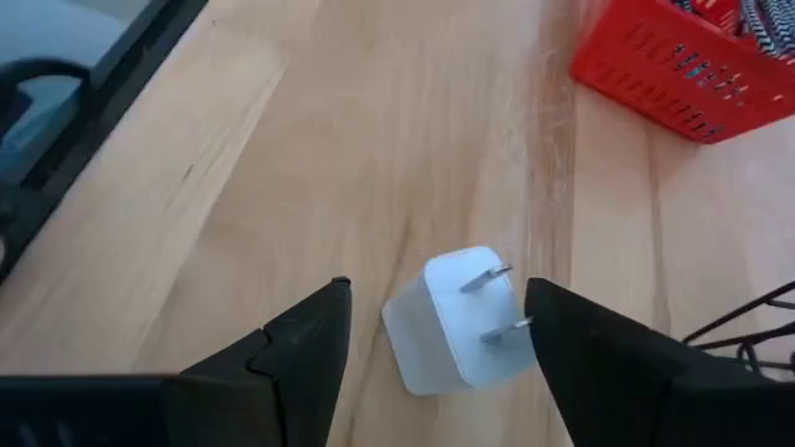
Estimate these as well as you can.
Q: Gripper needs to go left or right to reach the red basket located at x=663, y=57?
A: right
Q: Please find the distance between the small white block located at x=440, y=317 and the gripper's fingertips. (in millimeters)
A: 14
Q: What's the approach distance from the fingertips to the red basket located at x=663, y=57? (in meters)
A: 0.105
